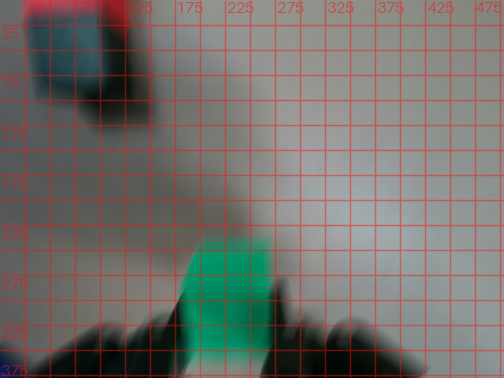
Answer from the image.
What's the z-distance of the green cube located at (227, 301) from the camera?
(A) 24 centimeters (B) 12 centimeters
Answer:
B
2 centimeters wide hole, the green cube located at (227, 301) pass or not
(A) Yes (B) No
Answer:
B
